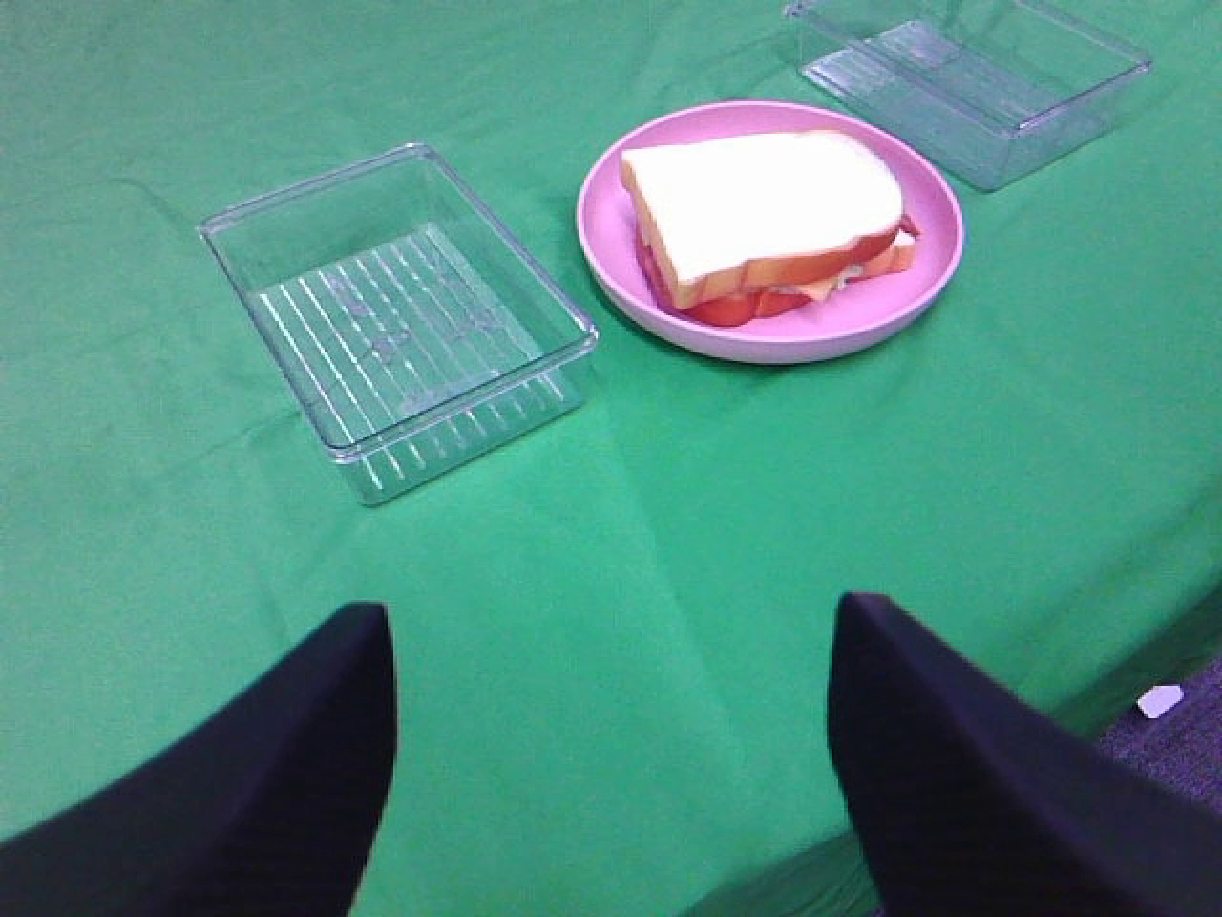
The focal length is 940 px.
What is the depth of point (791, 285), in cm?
48.7
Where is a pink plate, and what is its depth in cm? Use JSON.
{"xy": [867, 310], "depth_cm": 50.5}
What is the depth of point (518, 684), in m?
0.377
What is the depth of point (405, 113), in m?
0.648
